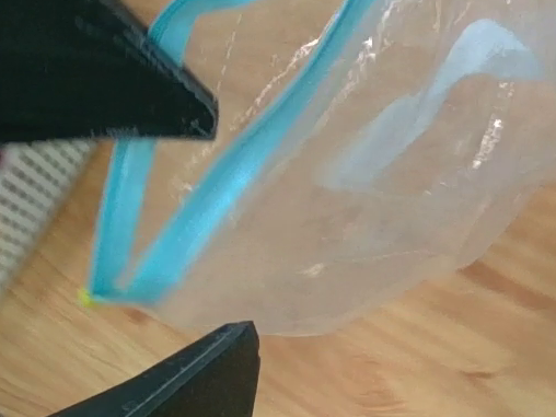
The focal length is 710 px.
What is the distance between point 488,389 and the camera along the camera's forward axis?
0.432 metres

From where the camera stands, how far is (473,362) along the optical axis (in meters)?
0.444

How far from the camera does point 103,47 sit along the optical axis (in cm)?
22.9

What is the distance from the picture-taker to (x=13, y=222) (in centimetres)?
59.5

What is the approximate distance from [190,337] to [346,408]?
13.3 cm

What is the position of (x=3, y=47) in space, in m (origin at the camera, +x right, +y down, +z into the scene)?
(-0.074, -0.044, 0.222)

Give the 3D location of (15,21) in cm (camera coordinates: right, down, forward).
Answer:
(-7.0, -5.1, 21.9)

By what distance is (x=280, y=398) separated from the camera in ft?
1.594

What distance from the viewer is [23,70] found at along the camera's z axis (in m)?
0.226

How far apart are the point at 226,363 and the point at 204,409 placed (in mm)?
14

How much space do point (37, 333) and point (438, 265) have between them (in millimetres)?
317

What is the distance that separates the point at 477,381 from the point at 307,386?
117mm

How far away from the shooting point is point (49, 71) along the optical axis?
228 millimetres

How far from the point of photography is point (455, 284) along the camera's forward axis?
0.473 metres

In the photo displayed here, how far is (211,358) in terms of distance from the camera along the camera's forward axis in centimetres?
12.7

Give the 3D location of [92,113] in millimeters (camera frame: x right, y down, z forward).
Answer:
(-55, -29, 237)
